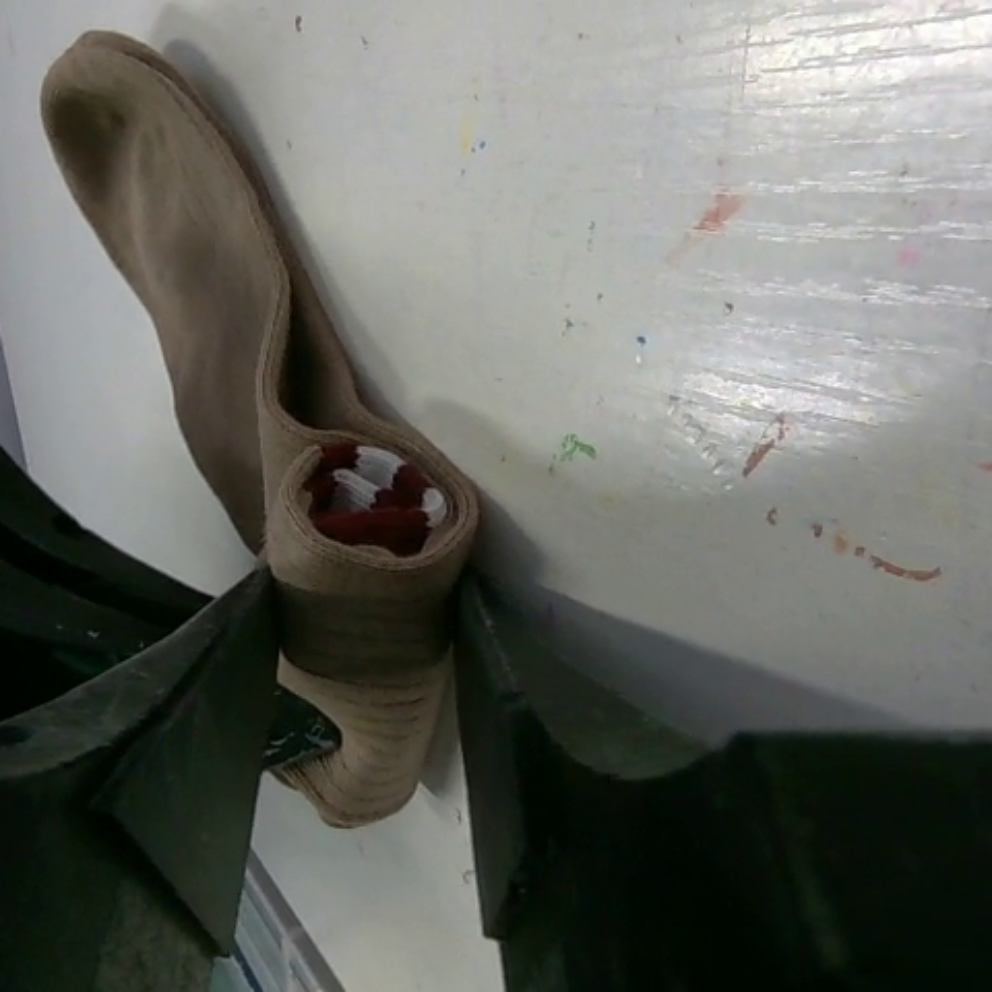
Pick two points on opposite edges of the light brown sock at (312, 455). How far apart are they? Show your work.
Actual span ≈ 16.7 cm
Endpoints: (170, 67), (423, 758)
Span in the image = sqrt((423 - 170)^2 + (758 - 67)^2) = 736 px
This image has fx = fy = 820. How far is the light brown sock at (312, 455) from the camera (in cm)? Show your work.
Depth = focal length * actual span / span in the image = 820 * 16.7 / 736 = 18.6 cm
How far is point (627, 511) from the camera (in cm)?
11.4
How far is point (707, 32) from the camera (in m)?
0.09
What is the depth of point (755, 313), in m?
0.09
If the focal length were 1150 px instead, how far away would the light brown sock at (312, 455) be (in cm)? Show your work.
Depth = focal length * actual span / span in the image = 1150 * 16.7 / 736 = 26.1 cm
